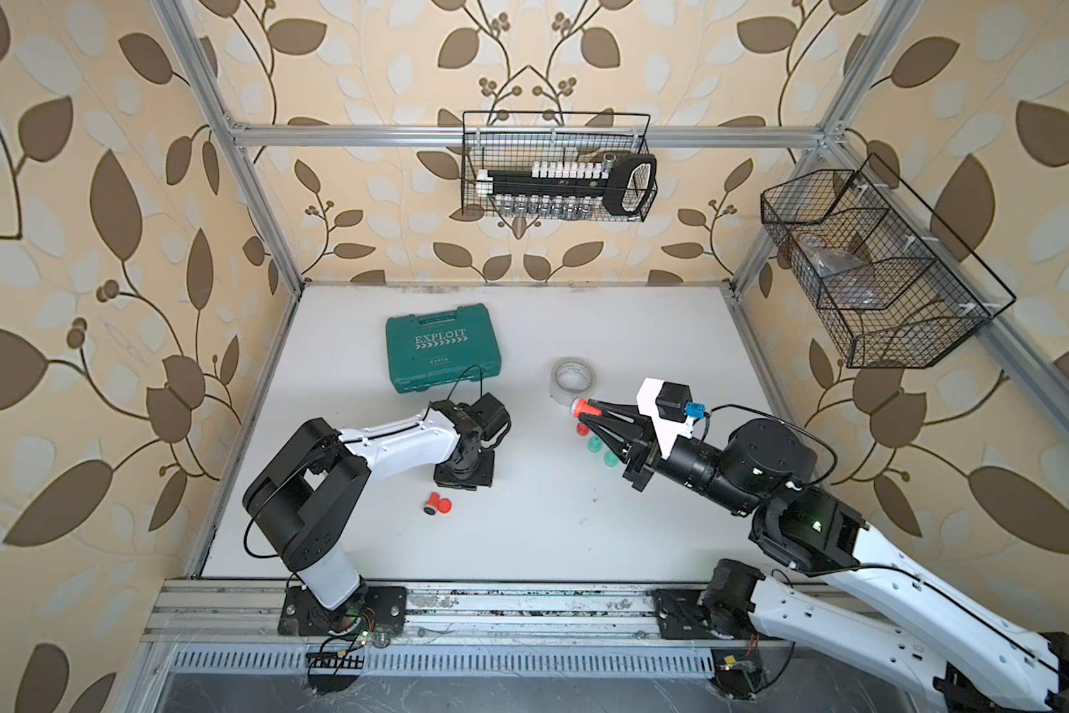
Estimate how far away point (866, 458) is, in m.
0.855
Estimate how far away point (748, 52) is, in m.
0.827
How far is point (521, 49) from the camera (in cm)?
82.3
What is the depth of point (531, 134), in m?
0.920
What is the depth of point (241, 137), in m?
0.932
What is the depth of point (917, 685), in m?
0.496
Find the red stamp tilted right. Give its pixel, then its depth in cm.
(430, 509), 84.9 cm
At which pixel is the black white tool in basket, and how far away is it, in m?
(625, 185), 0.853 m
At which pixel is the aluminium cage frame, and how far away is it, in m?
(840, 137), 0.896 m
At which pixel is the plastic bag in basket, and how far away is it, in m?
(847, 281), 0.715 m
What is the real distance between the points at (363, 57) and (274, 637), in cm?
99.6
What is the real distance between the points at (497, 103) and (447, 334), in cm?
49.0
